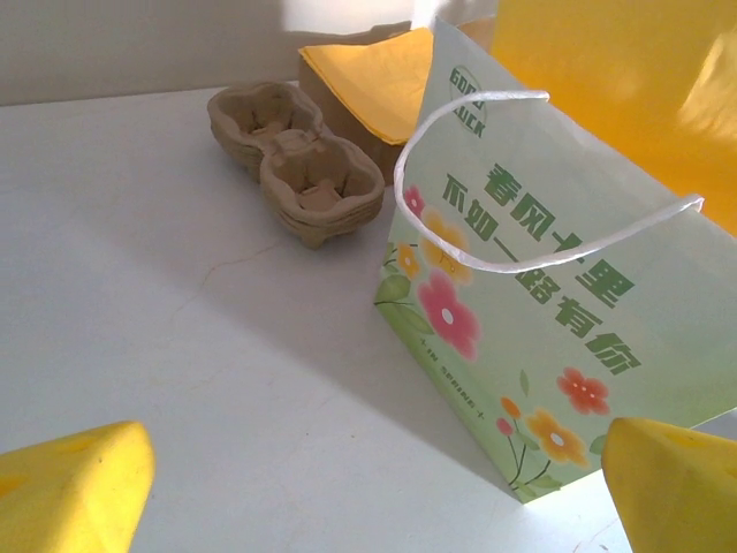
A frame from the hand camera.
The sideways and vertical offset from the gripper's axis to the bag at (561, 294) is 92 mm to the right and 33 mm down.
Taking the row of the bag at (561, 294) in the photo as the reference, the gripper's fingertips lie below it.
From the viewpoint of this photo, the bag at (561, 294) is 222 mm away.
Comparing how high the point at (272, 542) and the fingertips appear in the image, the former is lower.
